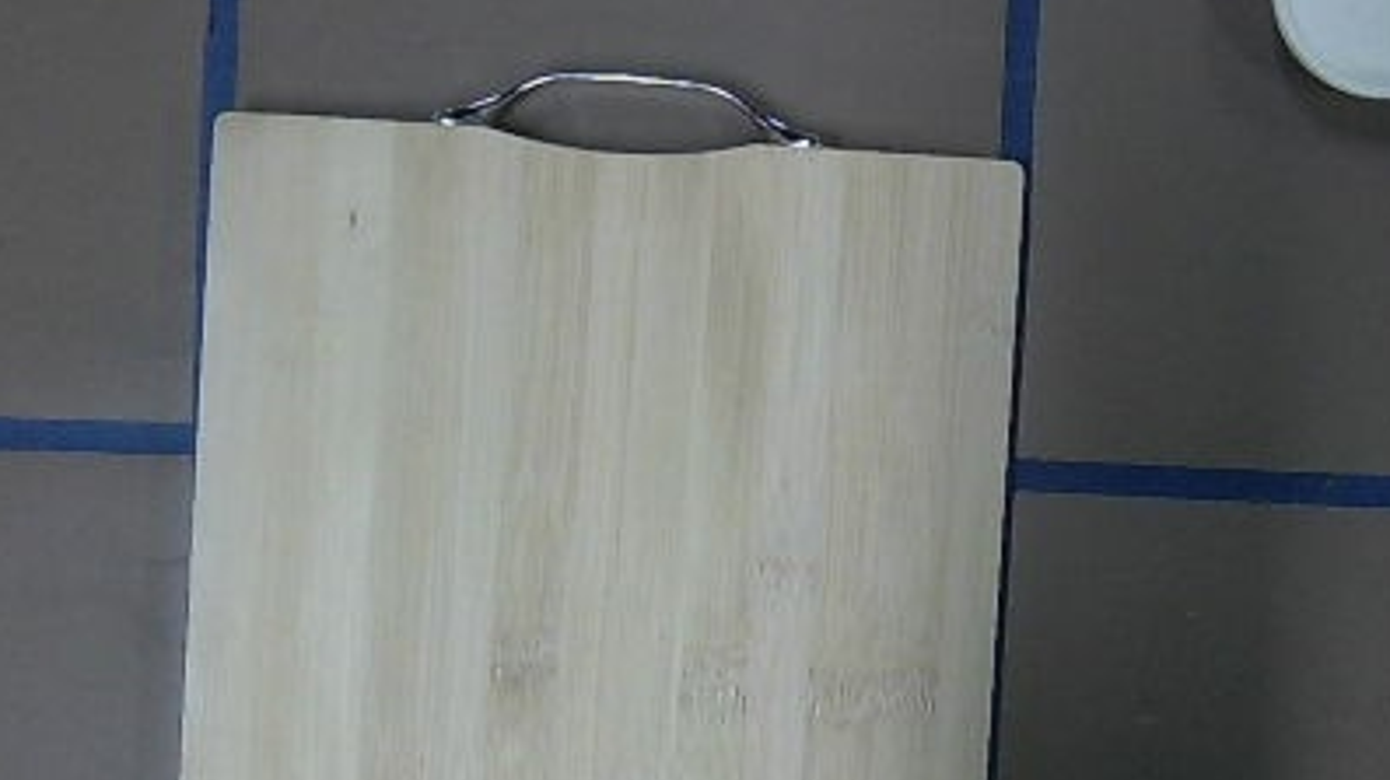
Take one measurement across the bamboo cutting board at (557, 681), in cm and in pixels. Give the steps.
Actual size ≈ 24.3 cm
Edges: (187, 658), (987, 708)
Size in the image = √((987 − 187)² + (708 − 658)²) = 802 px
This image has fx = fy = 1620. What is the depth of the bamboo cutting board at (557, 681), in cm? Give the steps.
Distance from the camera = focal length × actual size ÷ size in the image = 1620 × 24.3 ÷ 802 = 49.1 cm
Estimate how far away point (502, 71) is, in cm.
49.4
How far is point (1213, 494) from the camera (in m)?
0.499
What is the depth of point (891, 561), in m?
0.492
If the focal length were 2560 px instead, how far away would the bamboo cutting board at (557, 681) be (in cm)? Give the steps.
Distance from the camera = focal length × actual size ÷ size in the image = 2560 × 24.3 ÷ 802 = 77.6 cm
